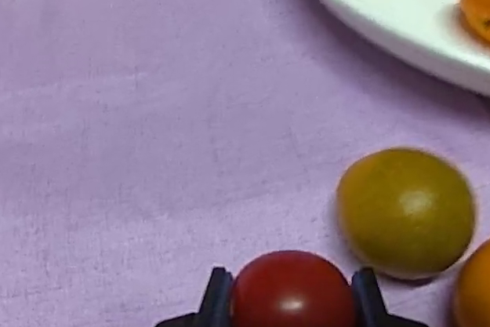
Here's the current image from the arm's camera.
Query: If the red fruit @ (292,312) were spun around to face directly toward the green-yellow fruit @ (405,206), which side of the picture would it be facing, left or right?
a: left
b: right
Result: b: right
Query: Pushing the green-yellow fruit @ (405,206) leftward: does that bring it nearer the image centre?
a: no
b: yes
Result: b: yes
